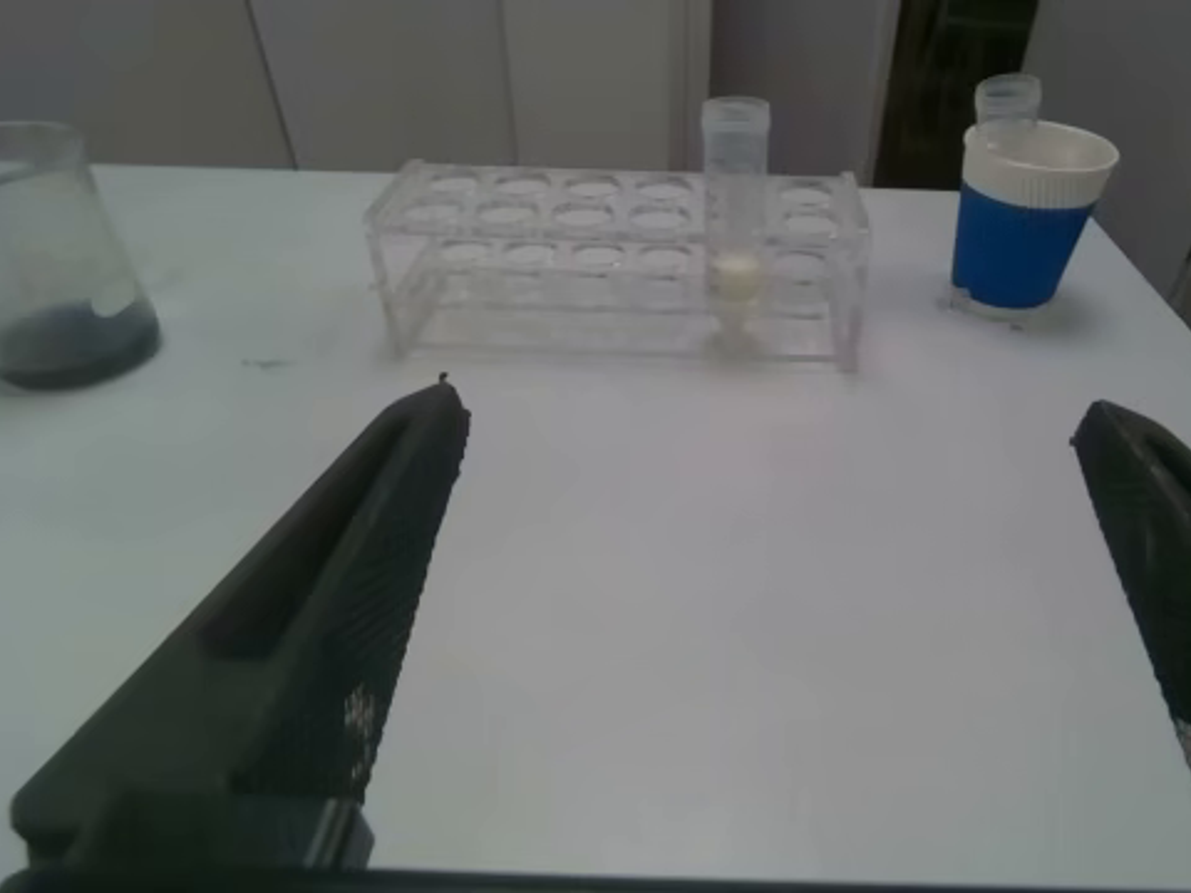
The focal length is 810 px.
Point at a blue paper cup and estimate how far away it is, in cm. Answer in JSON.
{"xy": [1038, 182], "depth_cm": 39.7}
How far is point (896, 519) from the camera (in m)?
0.330
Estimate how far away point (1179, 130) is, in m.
1.398
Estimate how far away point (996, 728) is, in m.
0.259
